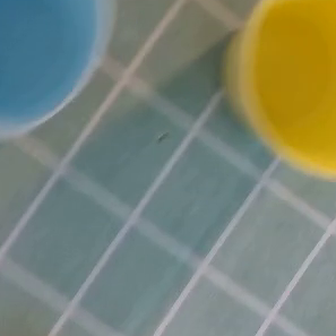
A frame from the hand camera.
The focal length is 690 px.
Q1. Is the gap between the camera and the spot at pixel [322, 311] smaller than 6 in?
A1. No.

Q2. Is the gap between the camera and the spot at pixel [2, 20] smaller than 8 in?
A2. No.

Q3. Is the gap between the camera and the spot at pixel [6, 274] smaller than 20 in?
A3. Yes.

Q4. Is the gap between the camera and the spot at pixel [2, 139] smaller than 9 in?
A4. No.

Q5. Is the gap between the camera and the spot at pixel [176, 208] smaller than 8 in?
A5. No.

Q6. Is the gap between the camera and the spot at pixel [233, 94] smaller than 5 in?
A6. No.

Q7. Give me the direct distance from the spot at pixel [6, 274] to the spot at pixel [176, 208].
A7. 3.4 in.

